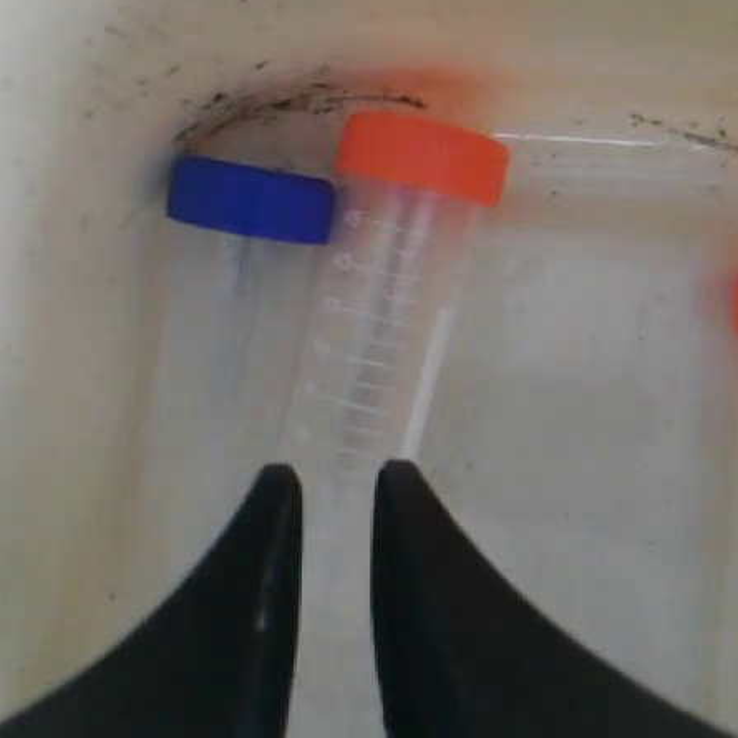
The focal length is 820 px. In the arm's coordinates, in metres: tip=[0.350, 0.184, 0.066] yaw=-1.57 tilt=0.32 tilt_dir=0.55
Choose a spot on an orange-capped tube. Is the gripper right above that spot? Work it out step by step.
Orange-capped tube: pixel (385, 305)
Spot straight below the gripper: (381, 422)
Offset right in the image ≈ 0.001 m
Offset up in the image ≈ 0.026 m
Image right, in the arm's axes = (cos(yaw), sin(yaw)) = (cos(-1.57), sin(-1.57)) = (0.001, -1.000)
Image up, in the arm's axes = (-sin(yaw), cos(yaw)) = (1.000, 0.001)
Move = offset right · image right + offset up · image up = 0.001 · (0.001, -1.000) + 0.026 · (1.000, 0.001) = (0.026, -0.001) m
New position = tip + move = (0.350, 0.184) + (0.026, -0.001) = (0.376, 0.183) m
Length of the move = √(0.026² + (-0.001)²) = 0.026 m
Lined up (within 0.02 m)? 0.026 ≥ 0.02, so no
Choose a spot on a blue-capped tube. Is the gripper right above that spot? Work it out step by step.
Blue-capped tube: pixel (246, 198)
Spot straight below the gripper: (381, 422)
Offset right in the image ≈ -0.026 m
Offset up in the image ≈ 0.048 m
Image right, in the arm's axes = (cos(yaw), sin(yaw)) = (cos(-1.57), sin(-1.57)) = (0.001, -1.000)
Image up, in the arm's axes = (-sin(yaw), cos(yaw)) = (1.000, 0.001)
Move = offset right · image right + offset up · image up = -0.026 · (0.001, -1.000) + 0.048 · (1.000, 0.001) = (0.048, 0.026) m
New position = tip + move = (0.350, 0.184) + (0.048, 0.026) = (0.398, 0.210) m
Length of the move = √(0.048² + 0.026²) = 0.055 m
Lined up (within 0.02 m)? 0.055 ≥ 0.02, so no
